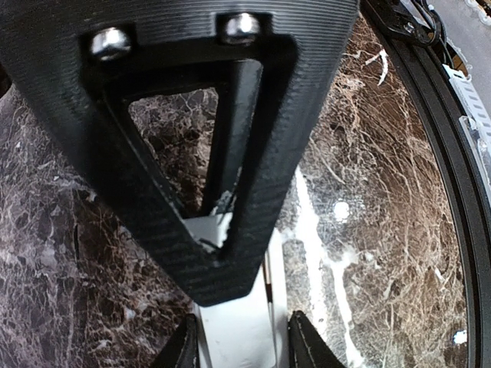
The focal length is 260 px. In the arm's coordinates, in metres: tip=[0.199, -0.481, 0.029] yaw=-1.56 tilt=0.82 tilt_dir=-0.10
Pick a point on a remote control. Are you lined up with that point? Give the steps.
Remote control: at (238, 330)
Spot straight below the gripper: (245, 324)
Offset right in the picture ≈ -0.003 m
Offset up in the picture ≈ -0.001 m
Picture right, in the arm's axes = (cos(yaw), sin(yaw)) = (cos(-1.56), sin(-1.56)) = (0.011, -1.000)
Picture up, in the arm's axes = (-sin(yaw), cos(yaw)) = (1.000, 0.011)
Move = offset right × picture right + offset up × picture up = -0.003 × (0.011, -1.000) + (-0.001) × (1.000, 0.011) = (-0.001, 0.003) m
Target = tip + move = (0.199, -0.481) + (-0.001, 0.003) = (0.198, -0.478) m
Length of the move = √((-0.001)² + 0.003²) = 0.003 m
Lined up (within 0.02 m)? 0.003 < 0.02, so yes
